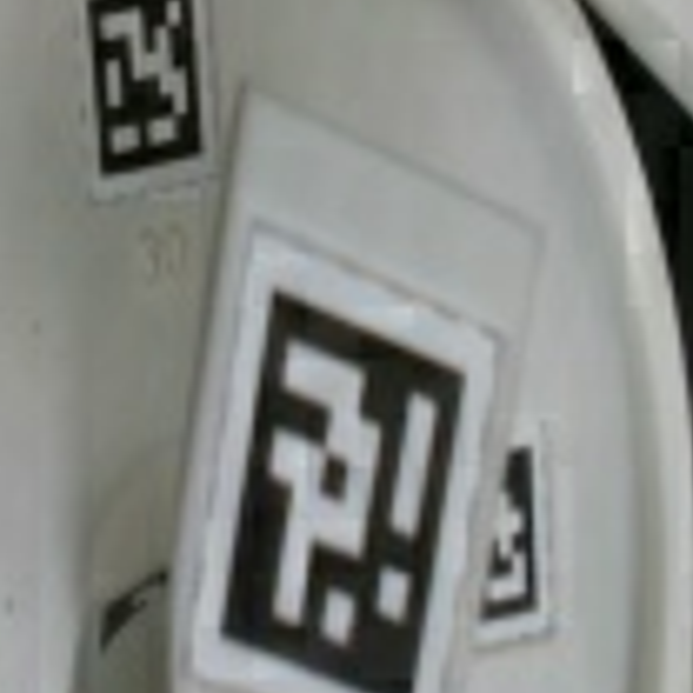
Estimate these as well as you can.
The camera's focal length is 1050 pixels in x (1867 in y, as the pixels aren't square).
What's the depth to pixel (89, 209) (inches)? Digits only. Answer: 7.9
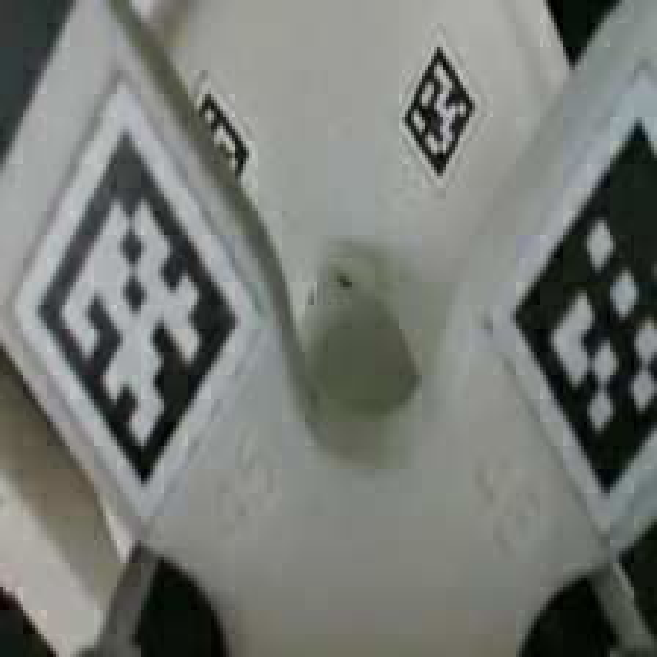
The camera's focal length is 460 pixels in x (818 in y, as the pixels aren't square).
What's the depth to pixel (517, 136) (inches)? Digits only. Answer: 6.1
